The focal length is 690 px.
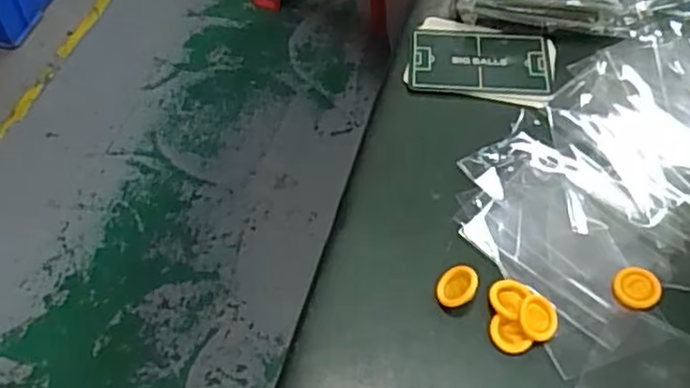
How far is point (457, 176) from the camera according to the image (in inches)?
14.29

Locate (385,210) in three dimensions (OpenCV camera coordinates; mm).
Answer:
(21, 9, 358)

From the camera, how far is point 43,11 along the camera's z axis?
5.357 feet

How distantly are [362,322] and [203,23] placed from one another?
4.644 feet

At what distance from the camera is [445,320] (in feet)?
1.041

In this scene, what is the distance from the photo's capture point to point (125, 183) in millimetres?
1327

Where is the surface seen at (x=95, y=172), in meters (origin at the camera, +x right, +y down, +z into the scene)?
(-0.484, -0.041, 1.339)

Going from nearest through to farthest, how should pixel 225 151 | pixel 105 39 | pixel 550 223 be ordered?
pixel 550 223 < pixel 225 151 < pixel 105 39

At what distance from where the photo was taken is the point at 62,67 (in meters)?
1.523

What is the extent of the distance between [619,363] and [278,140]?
1124 mm

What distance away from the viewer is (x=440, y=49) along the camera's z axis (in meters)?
0.424

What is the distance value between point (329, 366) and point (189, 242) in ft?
3.190

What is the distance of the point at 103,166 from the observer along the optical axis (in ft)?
4.425

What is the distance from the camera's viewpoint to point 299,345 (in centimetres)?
31.3

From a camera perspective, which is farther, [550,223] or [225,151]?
[225,151]

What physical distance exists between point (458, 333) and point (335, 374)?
59 millimetres

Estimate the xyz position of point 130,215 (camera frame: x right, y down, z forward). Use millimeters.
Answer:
(-395, 39, 1275)

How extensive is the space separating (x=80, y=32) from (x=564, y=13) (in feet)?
4.712

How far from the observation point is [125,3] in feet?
5.601

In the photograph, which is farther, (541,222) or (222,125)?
(222,125)

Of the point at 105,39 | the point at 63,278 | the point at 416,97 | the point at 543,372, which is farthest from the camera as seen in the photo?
the point at 105,39

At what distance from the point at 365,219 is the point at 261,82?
118.5cm

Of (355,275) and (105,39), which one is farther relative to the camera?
(105,39)
